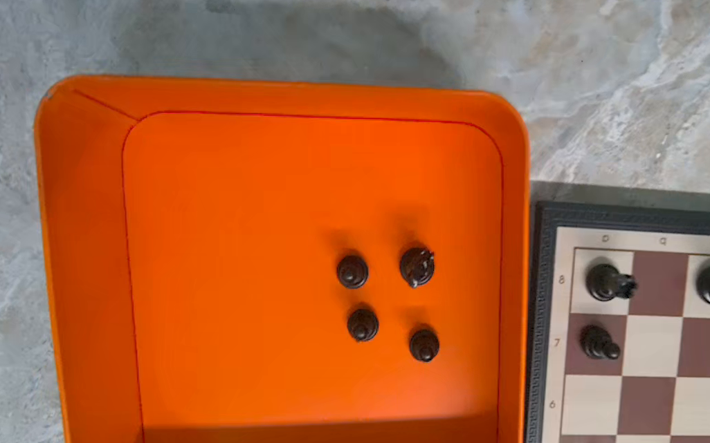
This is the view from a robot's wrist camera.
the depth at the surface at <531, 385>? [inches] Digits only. 8.7
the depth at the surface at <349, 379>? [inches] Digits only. 9.5
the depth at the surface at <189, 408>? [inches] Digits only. 9.8
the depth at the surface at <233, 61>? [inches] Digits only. 10.1
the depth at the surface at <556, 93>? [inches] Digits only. 9.5
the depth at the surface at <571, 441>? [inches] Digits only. 8.5
